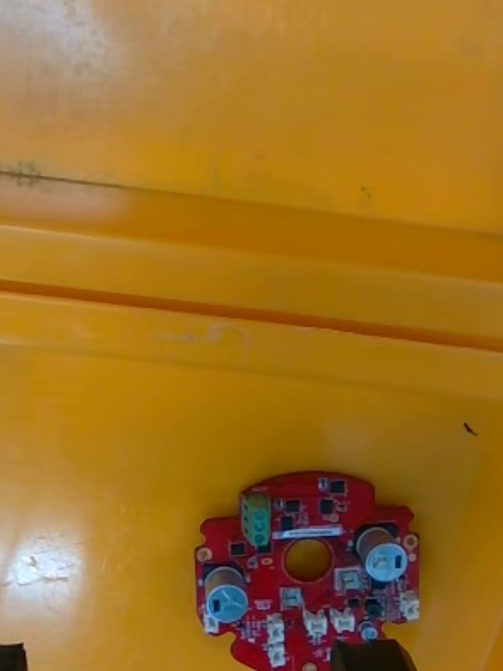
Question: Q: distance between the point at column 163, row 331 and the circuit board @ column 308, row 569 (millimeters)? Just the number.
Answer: 151

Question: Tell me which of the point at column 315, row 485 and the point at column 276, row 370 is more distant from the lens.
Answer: point at column 315, row 485

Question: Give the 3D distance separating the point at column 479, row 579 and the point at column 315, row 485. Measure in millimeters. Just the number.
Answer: 93

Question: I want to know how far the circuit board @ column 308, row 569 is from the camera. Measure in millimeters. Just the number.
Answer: 282

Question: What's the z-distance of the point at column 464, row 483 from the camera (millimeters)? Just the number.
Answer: 283

